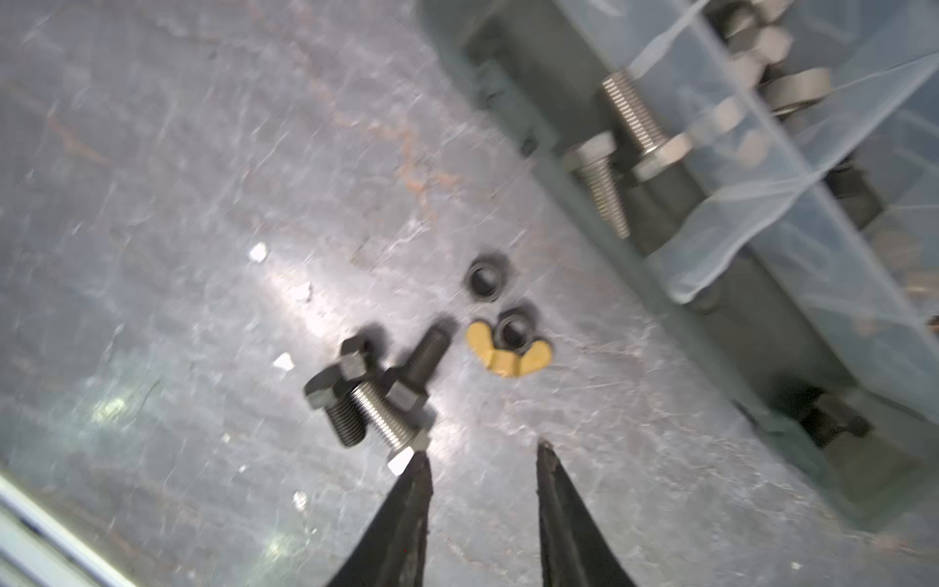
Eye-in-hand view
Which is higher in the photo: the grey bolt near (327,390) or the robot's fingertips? the grey bolt near (327,390)
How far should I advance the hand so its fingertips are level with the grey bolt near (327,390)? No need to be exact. 0.07 m
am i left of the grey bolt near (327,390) no
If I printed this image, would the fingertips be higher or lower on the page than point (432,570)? higher
